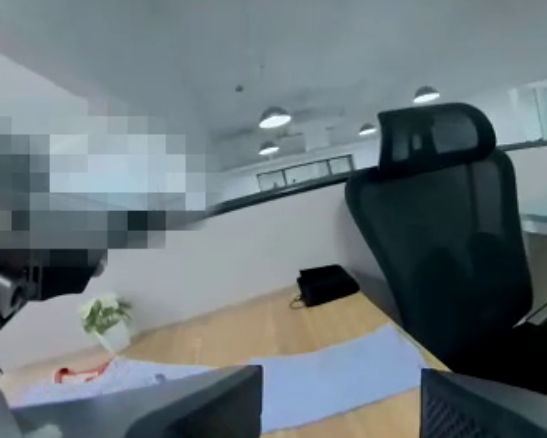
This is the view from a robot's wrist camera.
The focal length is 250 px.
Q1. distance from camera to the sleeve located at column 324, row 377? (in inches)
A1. Relative to the camera, the sleeve located at column 324, row 377 sits at a depth of 11 in.

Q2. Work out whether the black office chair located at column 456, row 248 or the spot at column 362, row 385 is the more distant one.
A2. Comparing how far the black office chair located at column 456, row 248 and the spot at column 362, row 385 are from the camera, the farther is the black office chair located at column 456, row 248.

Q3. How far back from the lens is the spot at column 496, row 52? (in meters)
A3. From where the picture was taken, the spot at column 496, row 52 is about 2.96 m away.

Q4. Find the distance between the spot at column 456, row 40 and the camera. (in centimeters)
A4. In this image, the depth of the spot at column 456, row 40 is roughly 331 cm.

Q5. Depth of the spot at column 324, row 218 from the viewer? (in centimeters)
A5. The range from the camera to the spot at column 324, row 218 is 65 cm.

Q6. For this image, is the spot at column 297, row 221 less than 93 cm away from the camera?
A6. Yes.

